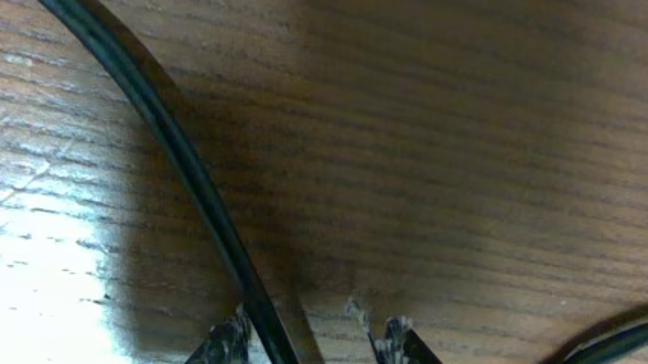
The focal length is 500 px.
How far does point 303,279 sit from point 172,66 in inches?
1.85

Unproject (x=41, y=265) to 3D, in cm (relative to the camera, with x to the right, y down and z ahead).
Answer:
(-5.2, 1.5, 8.8)

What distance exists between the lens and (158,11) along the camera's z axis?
0.084 meters

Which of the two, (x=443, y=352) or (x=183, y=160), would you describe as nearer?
(x=183, y=160)

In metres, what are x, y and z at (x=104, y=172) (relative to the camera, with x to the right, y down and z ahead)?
(-0.040, -0.002, 0.087)

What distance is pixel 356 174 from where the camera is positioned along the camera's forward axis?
96mm

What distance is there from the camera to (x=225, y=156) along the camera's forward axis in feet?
0.296

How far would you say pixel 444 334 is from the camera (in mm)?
106

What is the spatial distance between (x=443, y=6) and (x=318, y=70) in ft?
0.085

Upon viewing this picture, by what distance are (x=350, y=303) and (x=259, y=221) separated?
0.026 m

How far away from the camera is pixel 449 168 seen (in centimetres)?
9.9

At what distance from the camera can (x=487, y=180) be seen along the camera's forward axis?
10.1 centimetres

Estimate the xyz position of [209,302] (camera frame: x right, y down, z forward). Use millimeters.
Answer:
(-23, 24, 95)

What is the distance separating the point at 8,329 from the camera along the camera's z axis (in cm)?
8.9

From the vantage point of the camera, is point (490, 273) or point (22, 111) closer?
point (22, 111)

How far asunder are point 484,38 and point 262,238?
0.186 feet

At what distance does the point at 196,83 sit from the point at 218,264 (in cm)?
3.4

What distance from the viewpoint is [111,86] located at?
8.5 centimetres

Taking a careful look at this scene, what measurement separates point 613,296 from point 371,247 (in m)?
0.059

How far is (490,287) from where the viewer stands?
106 mm
